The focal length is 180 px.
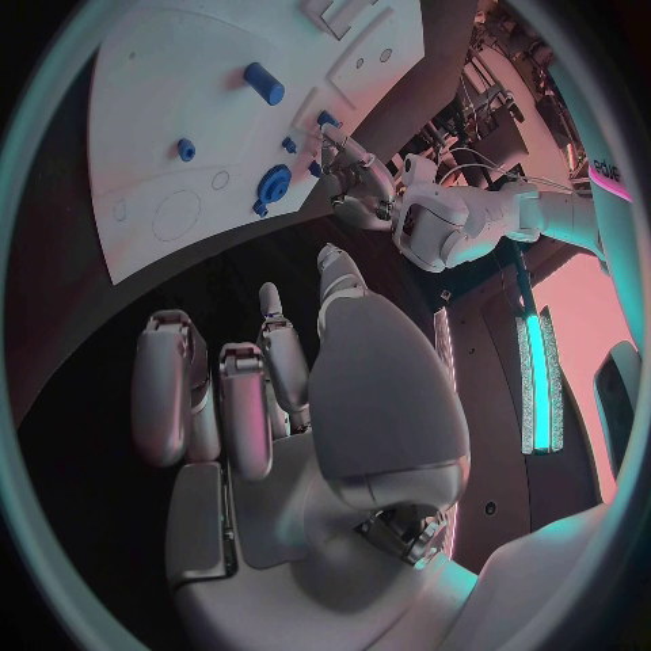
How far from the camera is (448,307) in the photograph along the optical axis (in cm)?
213.2

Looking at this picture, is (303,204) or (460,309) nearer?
(303,204)

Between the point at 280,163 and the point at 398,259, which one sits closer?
the point at 280,163

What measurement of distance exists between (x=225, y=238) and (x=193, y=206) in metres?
0.12

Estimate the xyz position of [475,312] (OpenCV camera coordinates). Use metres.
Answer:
(1.760, -0.114, 1.635)

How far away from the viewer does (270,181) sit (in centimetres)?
23.4

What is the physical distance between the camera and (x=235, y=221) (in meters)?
0.26

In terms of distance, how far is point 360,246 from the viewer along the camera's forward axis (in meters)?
1.55

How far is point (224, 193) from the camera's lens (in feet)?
0.65

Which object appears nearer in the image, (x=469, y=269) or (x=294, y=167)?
(x=294, y=167)

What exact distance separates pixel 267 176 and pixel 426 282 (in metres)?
2.57

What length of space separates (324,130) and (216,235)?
0.21 meters

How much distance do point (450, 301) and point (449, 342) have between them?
67.4 cm

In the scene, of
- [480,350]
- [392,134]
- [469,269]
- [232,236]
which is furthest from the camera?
[469,269]

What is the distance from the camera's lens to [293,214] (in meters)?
0.43

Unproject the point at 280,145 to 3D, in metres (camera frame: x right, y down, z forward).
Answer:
(-0.055, -0.196, 0.201)

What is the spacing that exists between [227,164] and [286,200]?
192 mm

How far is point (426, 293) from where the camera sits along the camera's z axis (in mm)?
2306

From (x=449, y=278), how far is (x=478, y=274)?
39.7cm

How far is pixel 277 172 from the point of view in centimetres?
23.2

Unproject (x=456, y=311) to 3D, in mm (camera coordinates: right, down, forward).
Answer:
(1733, -142, 1950)

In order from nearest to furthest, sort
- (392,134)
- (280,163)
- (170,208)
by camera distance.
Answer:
(170,208)
(280,163)
(392,134)

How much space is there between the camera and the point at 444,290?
2149mm
